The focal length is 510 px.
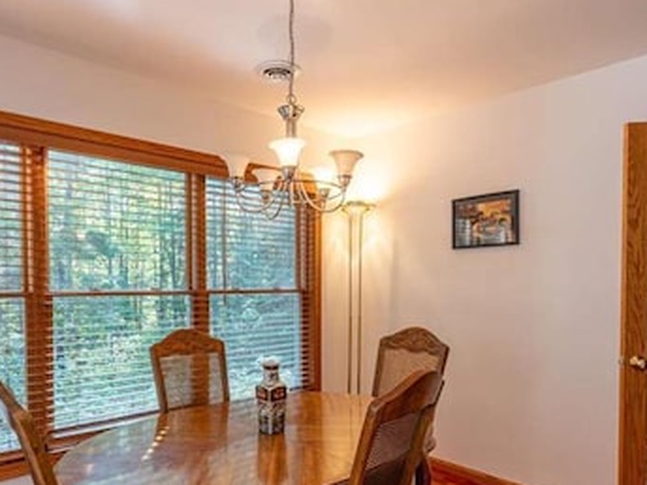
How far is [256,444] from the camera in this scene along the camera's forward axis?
1.83 m

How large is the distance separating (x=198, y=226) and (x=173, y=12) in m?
1.36

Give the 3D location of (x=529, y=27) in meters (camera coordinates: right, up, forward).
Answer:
(0.95, 0.99, 2.58)

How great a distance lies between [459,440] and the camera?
352 cm

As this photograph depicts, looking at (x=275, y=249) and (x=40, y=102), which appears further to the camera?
(x=275, y=249)

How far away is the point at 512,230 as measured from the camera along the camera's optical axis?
3333 millimetres

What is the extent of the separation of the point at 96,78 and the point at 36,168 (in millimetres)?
625

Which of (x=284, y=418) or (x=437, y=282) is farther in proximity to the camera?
(x=437, y=282)

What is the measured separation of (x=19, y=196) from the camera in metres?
2.55

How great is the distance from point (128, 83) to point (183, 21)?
76 cm

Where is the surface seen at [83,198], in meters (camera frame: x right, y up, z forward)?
(-1.34, 0.24, 2.79)

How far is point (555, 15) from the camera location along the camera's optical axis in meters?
2.48

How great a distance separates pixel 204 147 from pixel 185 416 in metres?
1.82

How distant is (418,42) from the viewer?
8.80 feet

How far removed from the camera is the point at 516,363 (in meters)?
3.27

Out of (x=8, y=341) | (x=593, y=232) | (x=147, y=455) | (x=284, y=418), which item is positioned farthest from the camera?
(x=593, y=232)

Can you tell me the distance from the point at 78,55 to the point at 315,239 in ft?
6.77

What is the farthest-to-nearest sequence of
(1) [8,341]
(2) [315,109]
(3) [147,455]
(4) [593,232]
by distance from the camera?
(2) [315,109] → (4) [593,232] → (1) [8,341] → (3) [147,455]

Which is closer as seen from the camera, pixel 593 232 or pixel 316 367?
pixel 593 232

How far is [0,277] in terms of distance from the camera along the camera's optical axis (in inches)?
96.8

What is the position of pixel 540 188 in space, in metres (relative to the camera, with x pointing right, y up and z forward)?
(1.30, 0.30, 3.24)

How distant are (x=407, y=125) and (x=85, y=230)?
7.95ft

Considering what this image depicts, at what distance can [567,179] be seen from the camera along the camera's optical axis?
314 cm
